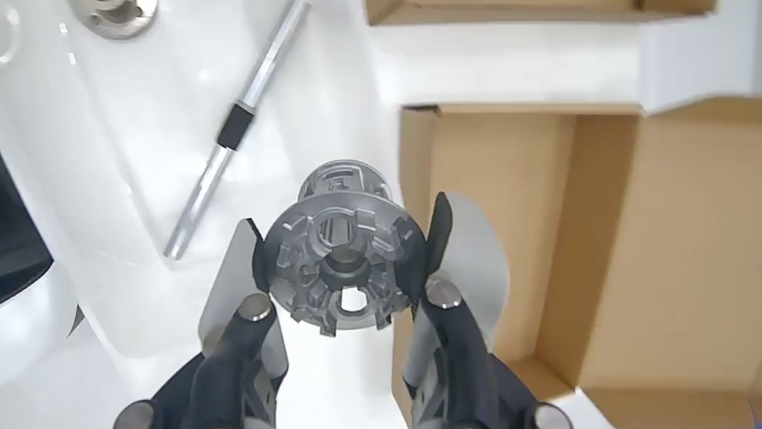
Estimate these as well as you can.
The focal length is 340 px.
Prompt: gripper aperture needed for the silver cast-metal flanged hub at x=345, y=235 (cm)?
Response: 4.9 cm

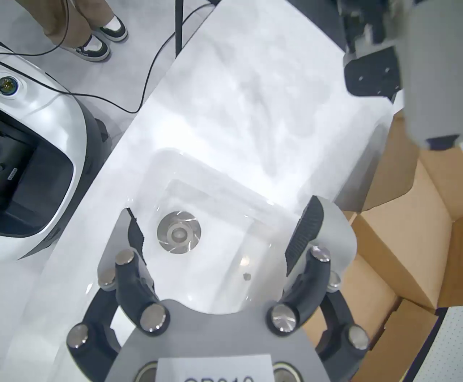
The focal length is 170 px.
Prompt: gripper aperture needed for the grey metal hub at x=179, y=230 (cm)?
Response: 5.3 cm

